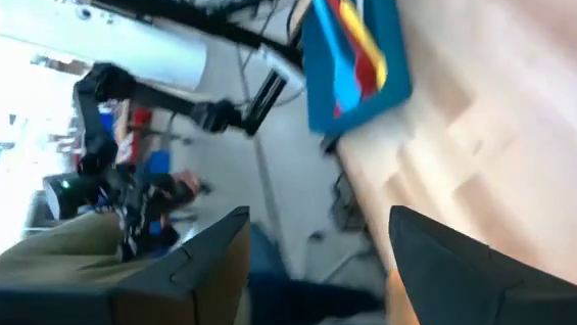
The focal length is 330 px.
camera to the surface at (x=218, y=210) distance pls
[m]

3.39

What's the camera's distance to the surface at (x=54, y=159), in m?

5.07

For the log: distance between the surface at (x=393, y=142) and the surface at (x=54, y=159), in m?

5.91

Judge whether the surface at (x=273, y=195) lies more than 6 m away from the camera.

No.

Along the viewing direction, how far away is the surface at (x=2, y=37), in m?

3.49

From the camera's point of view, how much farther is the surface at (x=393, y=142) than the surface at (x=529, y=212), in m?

0.17

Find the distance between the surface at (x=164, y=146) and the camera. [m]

4.27

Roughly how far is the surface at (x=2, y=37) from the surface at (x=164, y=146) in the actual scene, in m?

1.98

